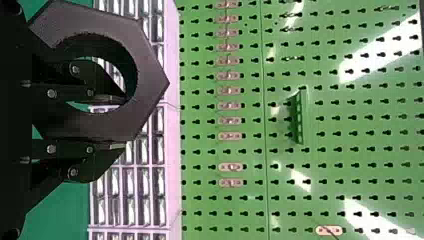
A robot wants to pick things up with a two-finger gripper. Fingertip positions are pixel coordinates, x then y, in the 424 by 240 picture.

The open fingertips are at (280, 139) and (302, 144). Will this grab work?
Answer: No

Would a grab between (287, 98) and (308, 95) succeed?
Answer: No

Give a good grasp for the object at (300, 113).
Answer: [[290, 111], [312, 124]]

